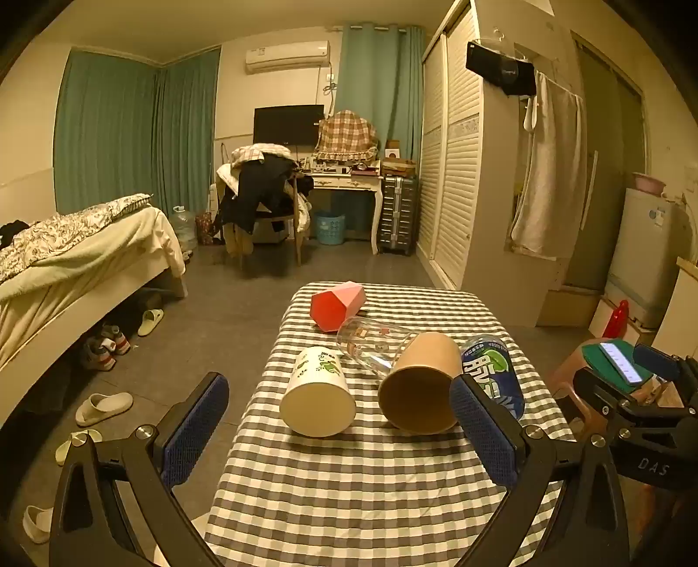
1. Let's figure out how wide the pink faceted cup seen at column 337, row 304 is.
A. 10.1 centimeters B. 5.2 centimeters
B. 5.2 centimeters
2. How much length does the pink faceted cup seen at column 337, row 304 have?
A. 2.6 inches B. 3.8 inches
B. 3.8 inches
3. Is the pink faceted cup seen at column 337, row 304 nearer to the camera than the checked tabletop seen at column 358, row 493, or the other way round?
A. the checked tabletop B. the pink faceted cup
A. the checked tabletop
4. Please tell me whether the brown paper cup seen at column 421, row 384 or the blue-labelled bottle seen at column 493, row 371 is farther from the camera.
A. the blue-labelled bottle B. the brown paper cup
B. the brown paper cup
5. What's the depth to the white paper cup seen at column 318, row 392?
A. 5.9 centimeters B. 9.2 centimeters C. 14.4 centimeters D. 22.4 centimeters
D. 22.4 centimeters
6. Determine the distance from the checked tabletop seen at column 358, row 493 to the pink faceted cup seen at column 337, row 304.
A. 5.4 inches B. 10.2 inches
B. 10.2 inches
